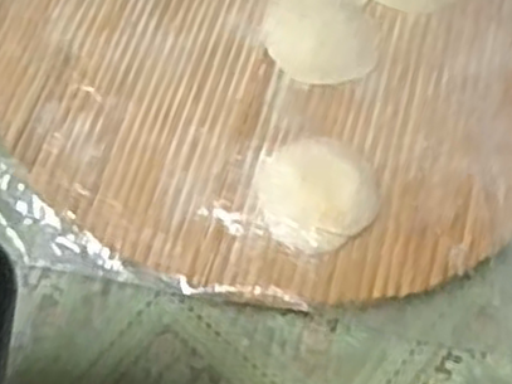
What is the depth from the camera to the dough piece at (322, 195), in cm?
51.6
